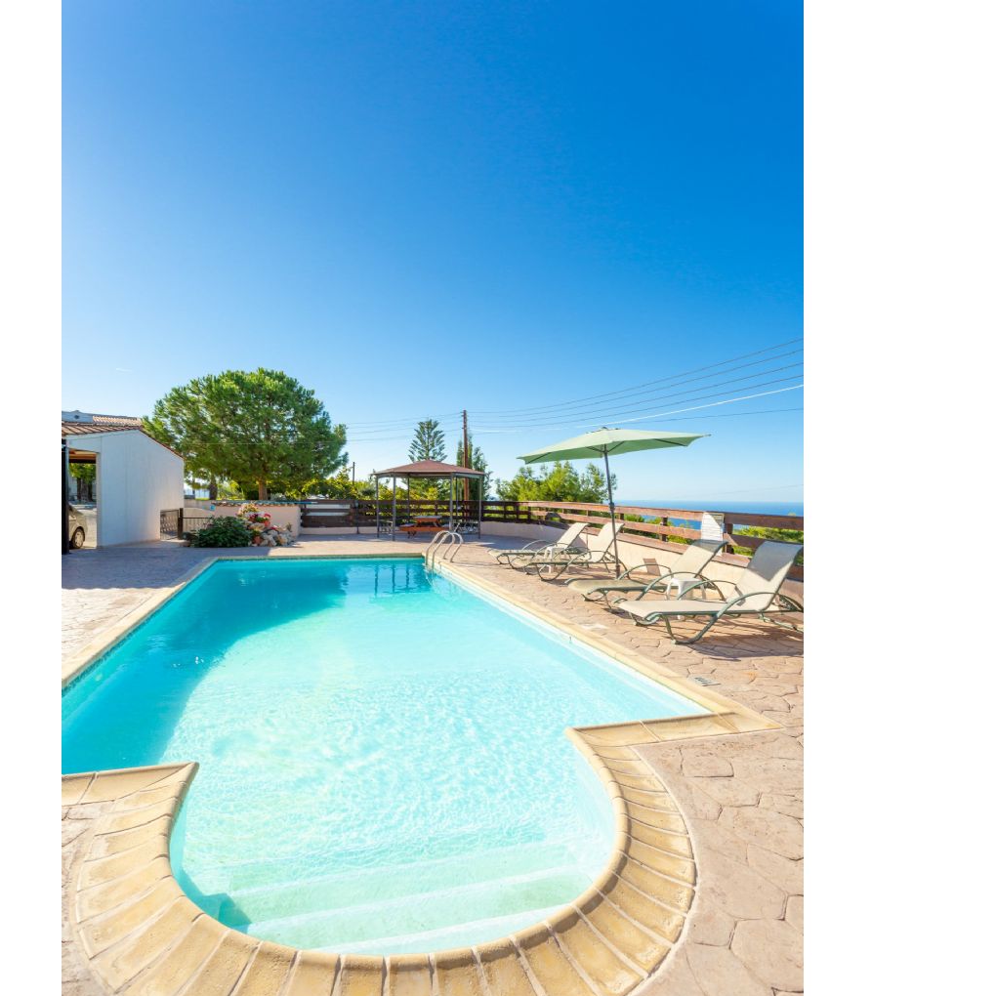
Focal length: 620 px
Tell me the distance between the camera and the pool steps at <394, 878>. Report lengths in centimetres. Answer in JSON.

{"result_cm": 358}

